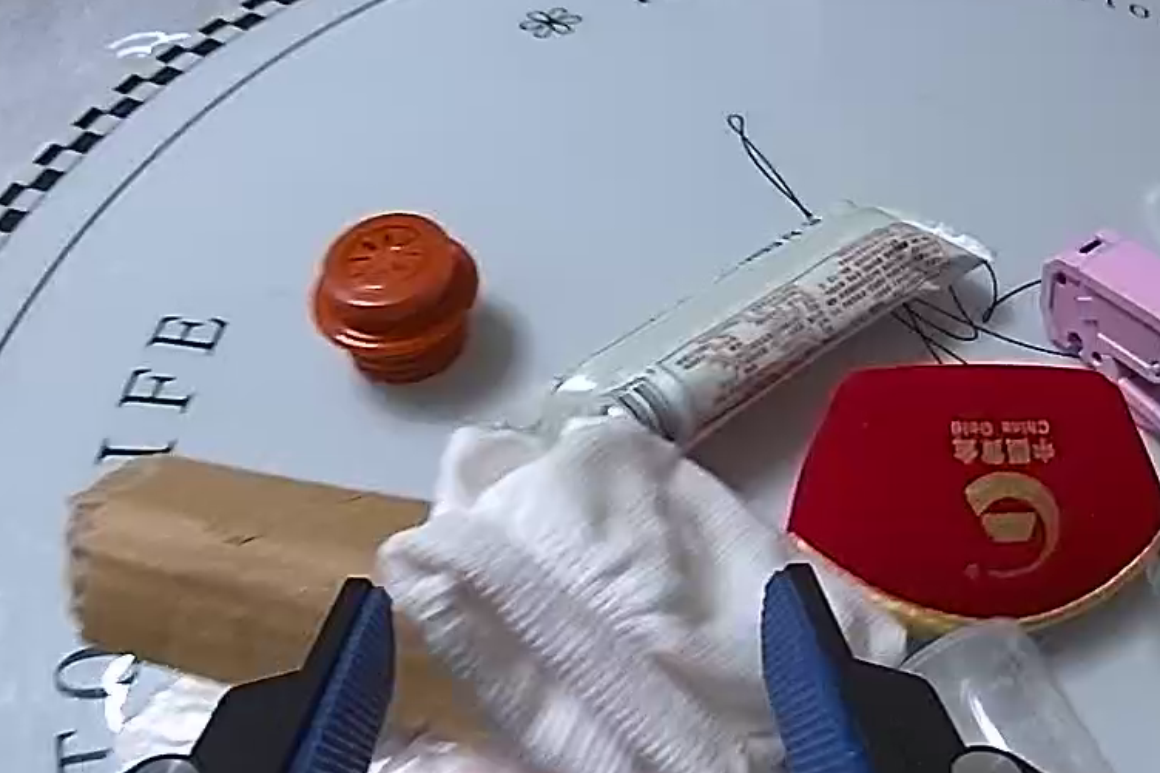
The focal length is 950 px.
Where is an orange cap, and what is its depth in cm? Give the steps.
Pixel: (400, 286)
Edge pixels: (347, 351), (451, 238)
Span in the image = sqrt((451 - 347)^2 + (351 - 238)^2) = 154 px
Real span ≈ 3.9 cm
Depth = focal length * real span / span in the image = 950 * 3.9 / 154 = 24.1 cm
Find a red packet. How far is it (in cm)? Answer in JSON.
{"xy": [964, 494], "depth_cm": 18.2}
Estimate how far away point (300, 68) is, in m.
0.357
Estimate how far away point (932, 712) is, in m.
0.086
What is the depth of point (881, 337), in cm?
25.3
